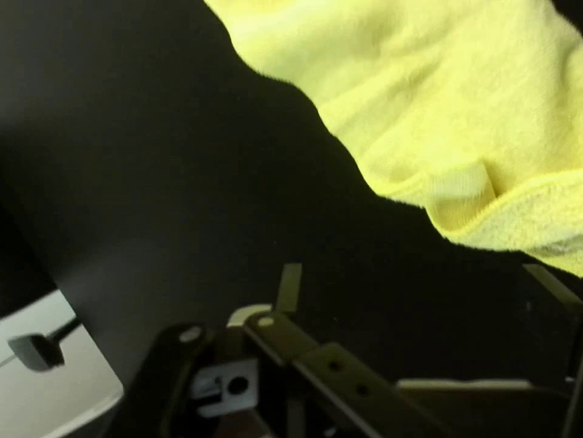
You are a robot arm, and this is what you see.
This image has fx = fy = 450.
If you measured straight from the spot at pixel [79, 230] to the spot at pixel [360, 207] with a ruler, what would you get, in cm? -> Just about 56.7 cm.
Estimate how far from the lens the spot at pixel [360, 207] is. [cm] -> Roughly 36.1 cm.
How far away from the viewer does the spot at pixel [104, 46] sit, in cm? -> Roughly 48.5 cm.
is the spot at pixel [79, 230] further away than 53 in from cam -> No.
